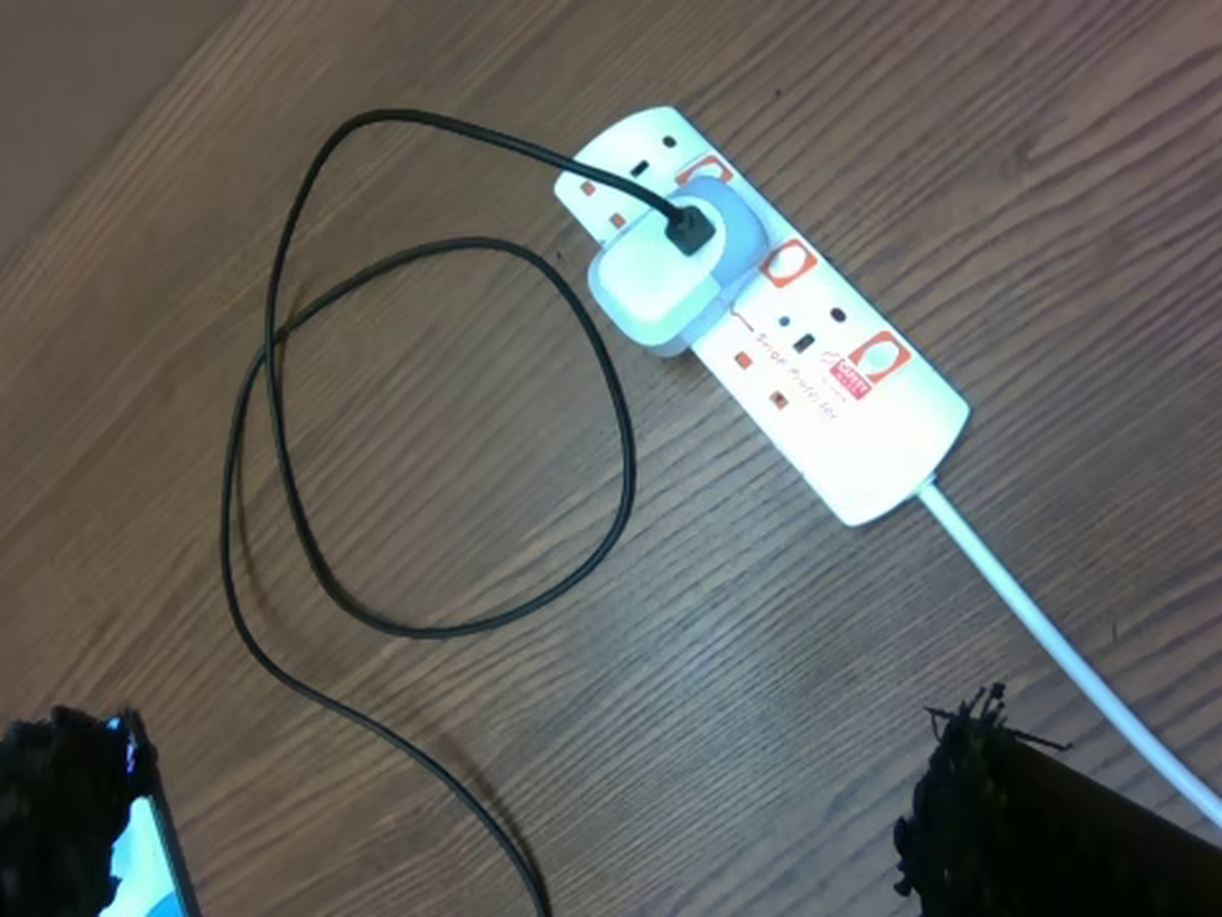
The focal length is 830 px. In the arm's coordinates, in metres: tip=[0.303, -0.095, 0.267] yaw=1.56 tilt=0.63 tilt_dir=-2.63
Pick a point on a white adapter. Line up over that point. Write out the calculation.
White adapter: pixel (655, 281)
Spot straight below the gripper: (759, 603)
Error right in the image ≈ -0.031 m
Error up in the image ≈ 0.130 m
Image right, in the arm's axes = (cos(yaw), sin(yaw)) = (cos(1.56), sin(1.56)) = (0.011, 1.000)
Image up, in the arm's axes = (-sin(yaw), cos(yaw)) = (-1.000, 0.011)
Move = error right · image right + error up · image up = -0.031 · (0.011, 1.000) + 0.130 · (-1.000, 0.011) = (-0.130, -0.030) m
New position = tip + move = (0.303, -0.095) + (-0.130, -0.030) = (0.173, -0.125) m
Length of the move = √((-0.130)² + (-0.030)²) = 0.133 m
Lined up before moving (within 0.02 m)? 0.133 ≥ 0.02, so no
